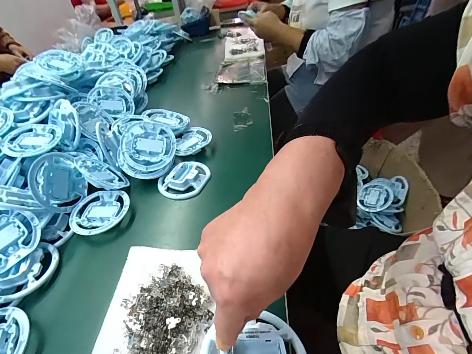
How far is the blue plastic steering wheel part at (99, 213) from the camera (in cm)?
43.4
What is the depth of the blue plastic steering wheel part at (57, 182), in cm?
42.9
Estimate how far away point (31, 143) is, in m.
0.469
